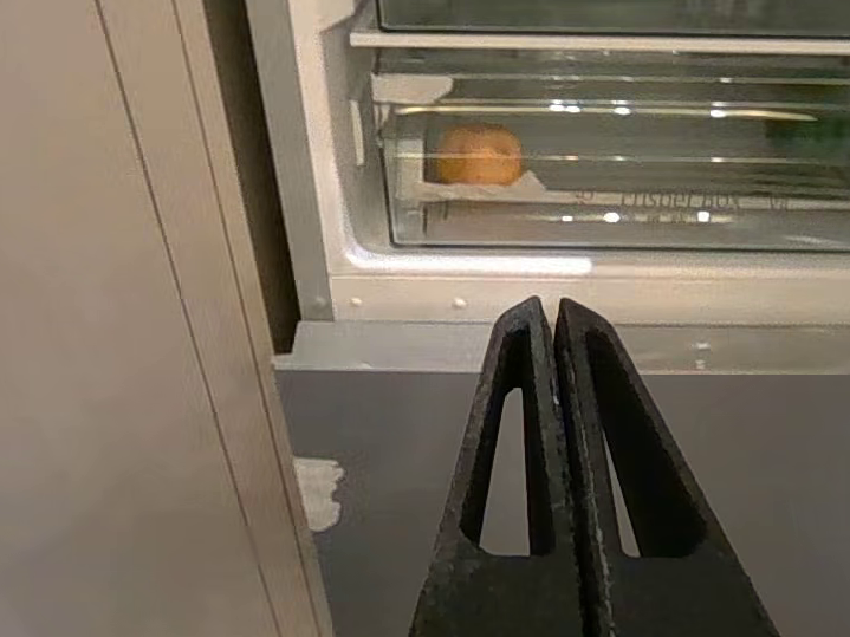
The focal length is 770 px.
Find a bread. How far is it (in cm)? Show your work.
Pixel: (480, 147)
Edges: (435, 154), (520, 154)
Size in the image = 520 - 435 = 85 px
Actual size: about 6.4 cm
Distance from the camera = focal length * actual size / size in the image = 770 * 6.4 / 85 = 58.0 cm
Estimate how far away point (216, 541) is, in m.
0.86
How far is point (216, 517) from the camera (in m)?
0.83
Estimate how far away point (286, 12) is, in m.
0.49
